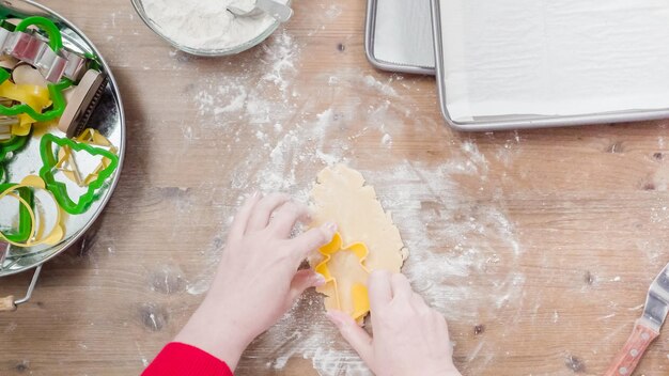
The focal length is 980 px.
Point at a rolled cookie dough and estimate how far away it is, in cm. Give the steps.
Pixel: (354, 228)
Endpoints: (341, 165), (352, 313)
Span in the image = √((352 - 341)² + (313 - 165)²) = 148 px
Real span ≈ 16.5 cm
Distance from the camera = focal length · real span / span in the image = 980 · 16.5 / 148 = 109.3 cm
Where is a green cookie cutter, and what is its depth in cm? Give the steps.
Pixel: (63, 187)
Endpoints: (42, 137), (96, 198)
Span in the image = √((96 - 42)² + (198 - 137)²) = 81 px
Real span ≈ 9.1 cm
Distance from the camera = focal length · real span / span in the image = 980 · 9.1 / 81 = 110.1 cm
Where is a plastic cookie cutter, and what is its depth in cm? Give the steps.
Pixel: (356, 286)
Endpoints: (333, 236), (361, 318)
Span in the image = √((361 - 333)² + (318 - 236)²) = 87 px
Real span ≈ 9.5 cm
Distance from the camera = focal length · real span / span in the image = 980 · 9.5 / 87 = 107.0 cm
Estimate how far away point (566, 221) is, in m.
1.08
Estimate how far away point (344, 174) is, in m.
1.10
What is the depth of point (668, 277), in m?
1.06
